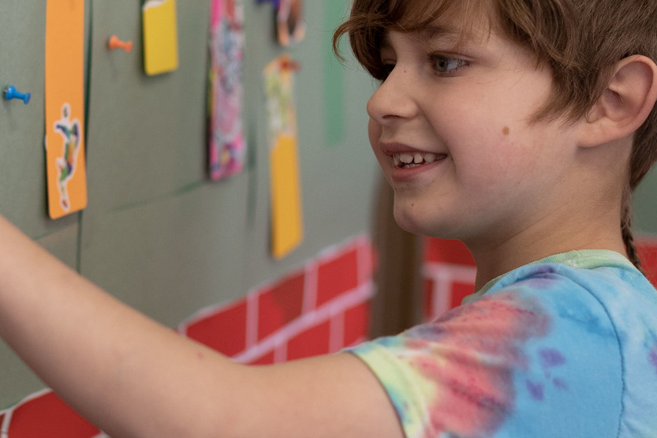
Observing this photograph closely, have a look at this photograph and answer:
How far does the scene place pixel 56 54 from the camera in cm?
105

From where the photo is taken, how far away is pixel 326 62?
65.2 inches

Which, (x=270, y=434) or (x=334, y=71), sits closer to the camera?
(x=270, y=434)

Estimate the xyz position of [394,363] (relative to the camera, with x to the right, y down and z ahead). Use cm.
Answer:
(4, 8, 77)

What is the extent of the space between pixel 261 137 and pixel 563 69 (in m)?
0.60

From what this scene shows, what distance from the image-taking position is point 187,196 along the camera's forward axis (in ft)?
4.31

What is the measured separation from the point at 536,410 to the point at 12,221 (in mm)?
434

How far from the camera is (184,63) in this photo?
128 centimetres

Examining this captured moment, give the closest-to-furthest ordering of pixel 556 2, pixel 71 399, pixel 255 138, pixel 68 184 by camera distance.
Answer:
pixel 71 399, pixel 556 2, pixel 68 184, pixel 255 138

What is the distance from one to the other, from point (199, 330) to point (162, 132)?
222mm

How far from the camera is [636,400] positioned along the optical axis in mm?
853

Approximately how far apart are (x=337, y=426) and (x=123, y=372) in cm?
12

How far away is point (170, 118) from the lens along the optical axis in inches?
49.9

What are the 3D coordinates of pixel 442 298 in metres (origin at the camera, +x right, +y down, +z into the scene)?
(0.15, 0.11, 1.93)

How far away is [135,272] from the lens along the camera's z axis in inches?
48.4

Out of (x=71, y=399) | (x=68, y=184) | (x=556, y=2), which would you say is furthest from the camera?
(x=68, y=184)

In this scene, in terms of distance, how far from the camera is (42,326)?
2.35 feet

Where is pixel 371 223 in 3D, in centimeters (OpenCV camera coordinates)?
(6, 1, 185)

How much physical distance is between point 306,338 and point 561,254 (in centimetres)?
74

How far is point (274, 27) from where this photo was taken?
4.87ft

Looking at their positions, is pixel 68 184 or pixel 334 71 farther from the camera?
pixel 334 71

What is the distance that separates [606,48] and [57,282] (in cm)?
42

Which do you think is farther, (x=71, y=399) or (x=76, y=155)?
(x=76, y=155)
